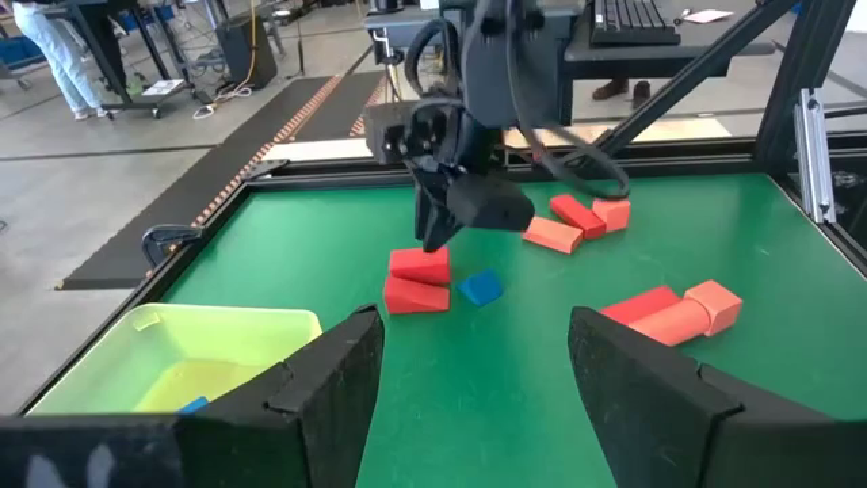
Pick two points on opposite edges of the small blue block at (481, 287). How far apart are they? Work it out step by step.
Actual size ≈ 3.9 cm
Endpoints: (466, 296), (499, 279)
Apparent size = √((499 - 466)² + (296 - 279)²) = 37 px
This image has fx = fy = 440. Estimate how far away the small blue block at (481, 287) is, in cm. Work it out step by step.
Depth = focal length · actual size / apparent size = 440 · 3.9 / 37 = 46.4 cm
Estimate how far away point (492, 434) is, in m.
0.325
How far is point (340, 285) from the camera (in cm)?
47.9
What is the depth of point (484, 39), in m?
0.252
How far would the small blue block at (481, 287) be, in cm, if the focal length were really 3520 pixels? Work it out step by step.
Depth = focal length · actual size / apparent size = 3520 · 3.9 / 37 = 371.0 cm
